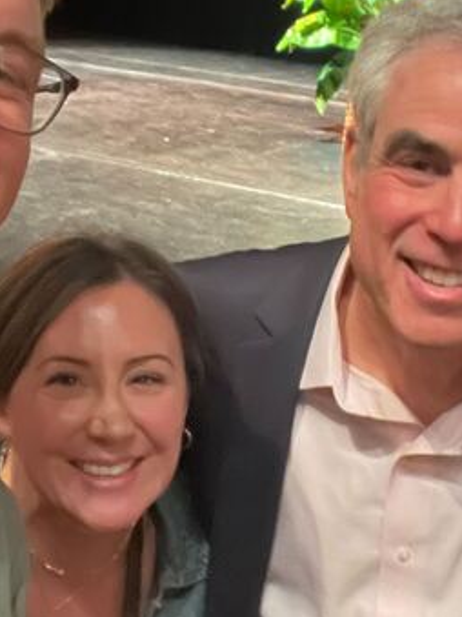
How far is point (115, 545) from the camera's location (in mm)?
1405

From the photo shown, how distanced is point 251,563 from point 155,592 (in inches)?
4.4

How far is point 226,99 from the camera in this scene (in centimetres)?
801

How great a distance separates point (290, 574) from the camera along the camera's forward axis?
4.78ft

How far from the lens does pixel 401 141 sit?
1.40m

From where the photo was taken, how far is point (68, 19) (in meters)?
11.8

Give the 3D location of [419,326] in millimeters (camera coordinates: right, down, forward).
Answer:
(203, 20, 1376)

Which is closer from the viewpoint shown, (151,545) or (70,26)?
(151,545)

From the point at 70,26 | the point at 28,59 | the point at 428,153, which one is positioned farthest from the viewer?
the point at 70,26

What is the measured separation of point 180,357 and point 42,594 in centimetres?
29

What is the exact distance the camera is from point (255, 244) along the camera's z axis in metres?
4.52

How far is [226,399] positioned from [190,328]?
0.30ft

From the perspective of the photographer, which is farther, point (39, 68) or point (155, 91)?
point (155, 91)

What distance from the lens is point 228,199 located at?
5250 mm

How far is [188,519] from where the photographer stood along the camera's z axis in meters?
1.47

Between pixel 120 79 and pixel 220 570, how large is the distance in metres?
7.30

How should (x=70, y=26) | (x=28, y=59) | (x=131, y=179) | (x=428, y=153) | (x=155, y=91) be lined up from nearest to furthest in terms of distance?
(x=28, y=59)
(x=428, y=153)
(x=131, y=179)
(x=155, y=91)
(x=70, y=26)

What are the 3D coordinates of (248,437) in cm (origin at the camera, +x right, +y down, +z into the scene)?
(2, 14, 143)

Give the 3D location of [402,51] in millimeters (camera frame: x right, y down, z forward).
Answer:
(192, -286, 1411)

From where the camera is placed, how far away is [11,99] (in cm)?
89

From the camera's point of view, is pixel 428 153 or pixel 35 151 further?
pixel 35 151

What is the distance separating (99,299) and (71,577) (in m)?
0.30

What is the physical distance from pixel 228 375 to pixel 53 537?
0.86 ft
